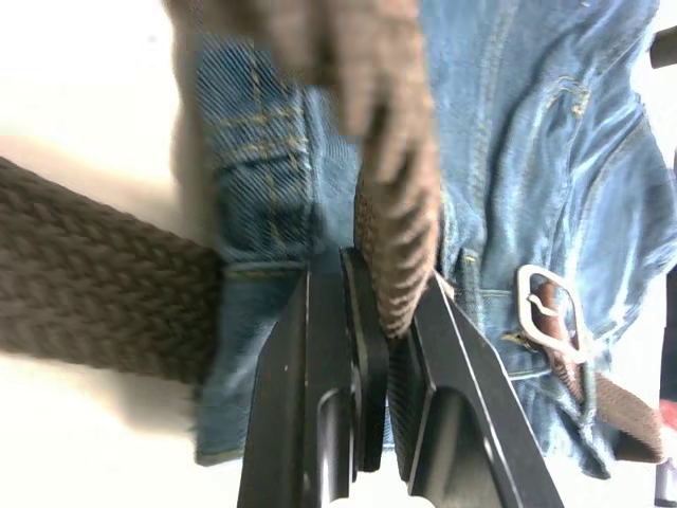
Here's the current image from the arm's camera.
> I'm trying to figure out how much farther back the point at <177, 176> is than the point at <427, 475>. Any idea? (in cm)
2.8 centimetres.
> I want to know how far the point at <169, 469> is from the camera. (in cm)
9.1 centimetres.
> Guess how far the point at <53, 392> is from the lens. (in cm)
7.8 centimetres.
> Is the point at <93, 184> nearer than 20 centimetres to the camera or not? Write 1 for yes and 0 for no.
1
> In the actual world, the point at <177, 176> is how far from the point at <53, 392>? (in cm)
5.0 centimetres.
> how far the point at <427, 475> from the point at <164, 123>
(in cm)
8.7 centimetres.
> what is distance between the point at <169, 469> and the point at <93, 184>
(in cm)
6.3 centimetres.
> Is the point at <292, 120> more than 6.3 centimetres from where the picture was taken? Write 1 for yes and 0 for no.
1
